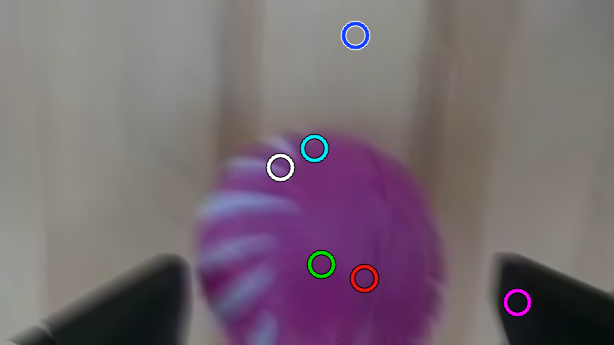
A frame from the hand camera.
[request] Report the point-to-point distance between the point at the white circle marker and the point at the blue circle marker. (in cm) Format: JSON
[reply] {"value_cm": 4.4}
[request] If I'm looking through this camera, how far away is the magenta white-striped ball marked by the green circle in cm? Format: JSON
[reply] {"value_cm": 9.8}
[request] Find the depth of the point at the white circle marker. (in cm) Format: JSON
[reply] {"value_cm": 10.6}
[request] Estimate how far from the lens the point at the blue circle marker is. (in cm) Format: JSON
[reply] {"value_cm": 13.2}
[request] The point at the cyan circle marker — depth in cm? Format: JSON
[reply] {"value_cm": 11.0}
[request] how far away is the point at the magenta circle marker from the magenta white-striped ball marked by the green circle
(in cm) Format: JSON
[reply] {"value_cm": 3.5}
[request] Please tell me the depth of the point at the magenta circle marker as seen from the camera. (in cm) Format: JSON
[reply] {"value_cm": 9.8}
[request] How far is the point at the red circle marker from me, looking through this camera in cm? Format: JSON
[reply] {"value_cm": 9.9}
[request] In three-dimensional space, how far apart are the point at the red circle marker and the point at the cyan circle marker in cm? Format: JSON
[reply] {"value_cm": 2.7}
